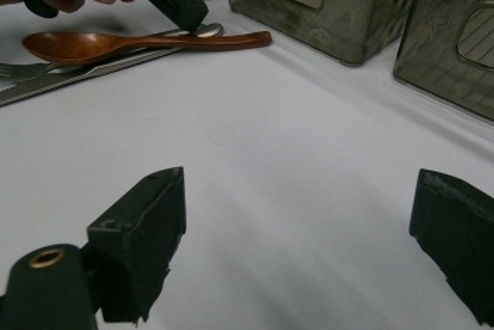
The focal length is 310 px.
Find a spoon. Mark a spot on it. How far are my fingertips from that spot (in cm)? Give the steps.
Where the fingertips would meet: at (291, 179), depth ~ 11.2 cm
Spoon: at (63, 48), depth ~ 22.2 cm
Forward = object depth - fingertip depth = 22.2 - 11.2 = 11.0 cm
Right of the fingertips ~ -15.8 cm
Down from the fingertips ~ -9.0 cm
Straight-line distance = sqrt(forward**2 + right**2 + down**2) = sqrt(11.0**2 + (-15.8)**2 + (-9.0)**2) = 21.3 cm
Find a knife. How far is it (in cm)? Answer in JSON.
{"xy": [28, 87], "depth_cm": 22.2}
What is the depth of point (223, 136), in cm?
18.5
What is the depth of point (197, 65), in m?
0.235
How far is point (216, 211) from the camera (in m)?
0.153
